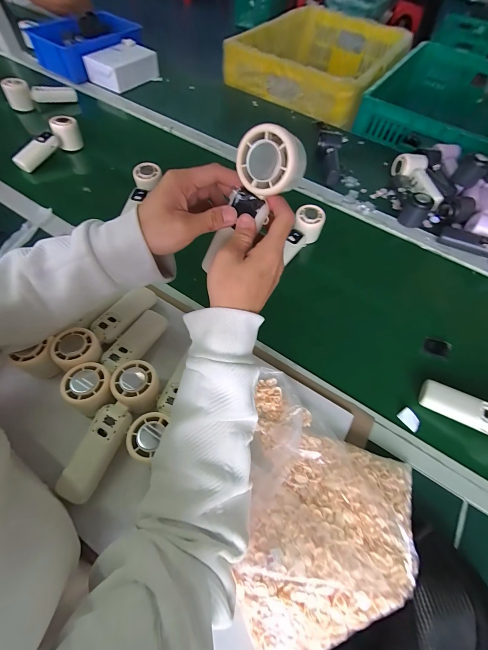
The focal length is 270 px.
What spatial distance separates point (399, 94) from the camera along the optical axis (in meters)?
1.119

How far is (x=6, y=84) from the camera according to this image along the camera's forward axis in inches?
27.59

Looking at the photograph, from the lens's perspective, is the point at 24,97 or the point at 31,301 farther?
the point at 24,97

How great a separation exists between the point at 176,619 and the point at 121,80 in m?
1.156

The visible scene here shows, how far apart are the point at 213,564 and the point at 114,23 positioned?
1.400 metres

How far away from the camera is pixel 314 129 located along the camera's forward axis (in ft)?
2.675

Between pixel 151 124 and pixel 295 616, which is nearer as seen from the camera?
pixel 295 616

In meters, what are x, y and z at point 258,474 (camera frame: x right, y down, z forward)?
(0.018, 0.186, 0.339)

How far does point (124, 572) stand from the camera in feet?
0.623

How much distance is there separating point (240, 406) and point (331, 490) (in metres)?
0.179

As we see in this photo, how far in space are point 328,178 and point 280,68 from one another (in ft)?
1.752

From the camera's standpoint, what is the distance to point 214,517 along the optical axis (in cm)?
23.7

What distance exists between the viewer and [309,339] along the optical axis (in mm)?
537

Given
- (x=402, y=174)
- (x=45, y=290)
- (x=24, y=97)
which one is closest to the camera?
(x=45, y=290)

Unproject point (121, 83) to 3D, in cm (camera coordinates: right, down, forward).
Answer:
(-36.8, -72.3, 81.8)

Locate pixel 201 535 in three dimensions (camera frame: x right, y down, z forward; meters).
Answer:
(-0.035, 0.174, 0.226)

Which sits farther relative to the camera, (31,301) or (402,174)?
(402,174)

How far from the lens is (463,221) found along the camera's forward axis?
0.606 meters

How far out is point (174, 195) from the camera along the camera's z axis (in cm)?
26.3

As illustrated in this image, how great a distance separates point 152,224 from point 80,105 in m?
0.881

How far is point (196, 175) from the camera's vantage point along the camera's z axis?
0.270 meters

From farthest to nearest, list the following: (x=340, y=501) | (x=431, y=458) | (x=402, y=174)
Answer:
(x=402, y=174) → (x=431, y=458) → (x=340, y=501)

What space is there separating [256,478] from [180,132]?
2.771 feet
